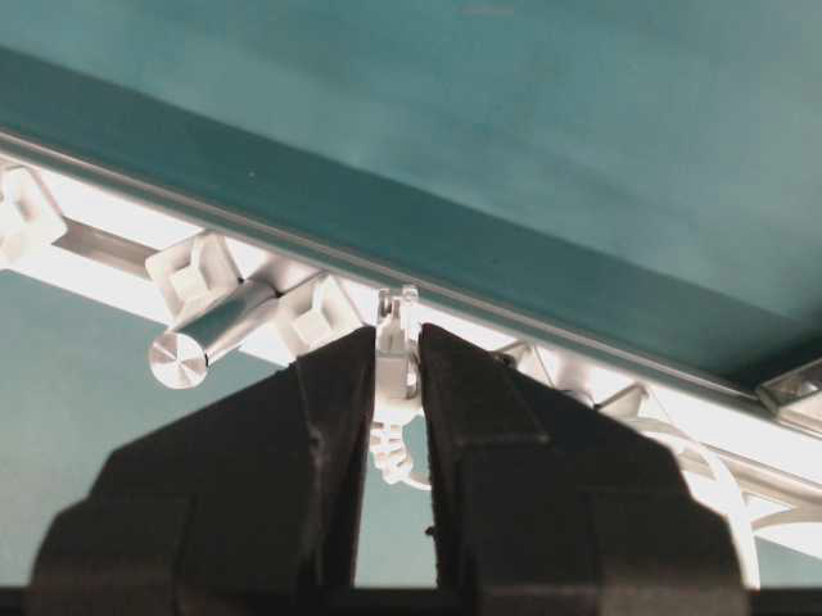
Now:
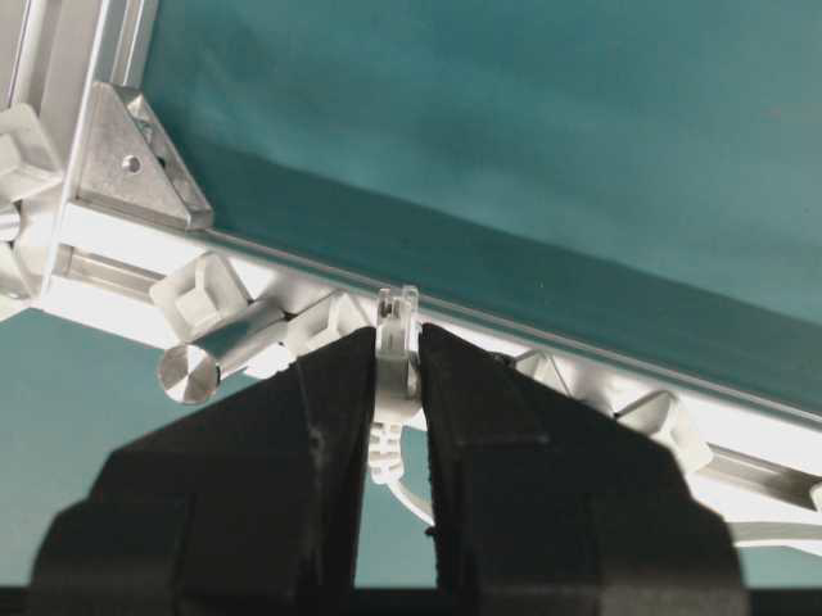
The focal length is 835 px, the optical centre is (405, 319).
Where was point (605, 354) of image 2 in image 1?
[293, 240]
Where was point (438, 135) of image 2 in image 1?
[152, 22]
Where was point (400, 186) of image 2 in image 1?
[118, 72]
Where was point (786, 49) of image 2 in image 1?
out of view
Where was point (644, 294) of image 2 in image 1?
[347, 186]
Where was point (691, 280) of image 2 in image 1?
[390, 174]
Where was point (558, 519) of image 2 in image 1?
on the gripper
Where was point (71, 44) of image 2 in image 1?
out of view
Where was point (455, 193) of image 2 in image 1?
[170, 80]
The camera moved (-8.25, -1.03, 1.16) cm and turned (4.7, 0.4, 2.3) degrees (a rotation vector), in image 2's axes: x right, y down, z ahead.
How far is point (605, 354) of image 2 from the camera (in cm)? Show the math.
In image 1: (293, 240)
Lens distortion: small
Without the rotation = (293, 240) rotated by (-4.7, -0.4, -2.3) degrees = (286, 313)
Shift in x = 286 - 605 = -319 px
Pixels from centre = 286 - 405 = -119 px
Depth = (focal length * move right - pixels from centre * move ahead) / shift = (835 * (-8.25) - (-119) * 1.16) / (-319) = (-6888.75 - (-138.04)) / (-319) = -6750.71 / (-319) = 21.2 cm
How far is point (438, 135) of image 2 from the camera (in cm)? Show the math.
In image 1: (152, 22)
Lens distortion: small
Without the rotation = (152, 22) rotated by (-4.7, -0.4, -2.3) degrees = (142, 107)
Shift in x = 142 - 438 = -296 px
Pixels from centre = 142 - 405 = -263 px
Depth = (focal length * move right - pixels from centre * move ahead) / shift = (835 * (-8.25) - (-263) * 1.16) / (-296) = (-6888.75 - (-305.08)) / (-296) = -6583.67 / (-296) = 22.2 cm
